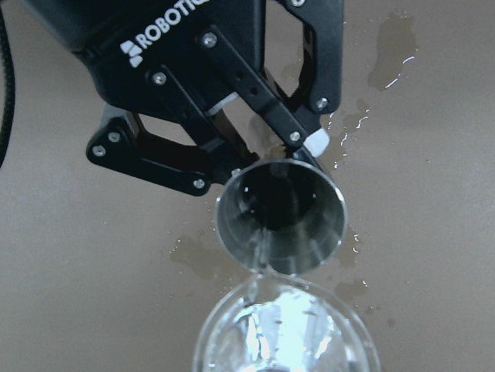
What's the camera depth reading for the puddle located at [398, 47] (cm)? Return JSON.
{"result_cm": 32.6}
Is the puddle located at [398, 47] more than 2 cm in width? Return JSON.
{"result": true}
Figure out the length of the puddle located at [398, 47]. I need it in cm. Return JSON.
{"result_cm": 5.8}
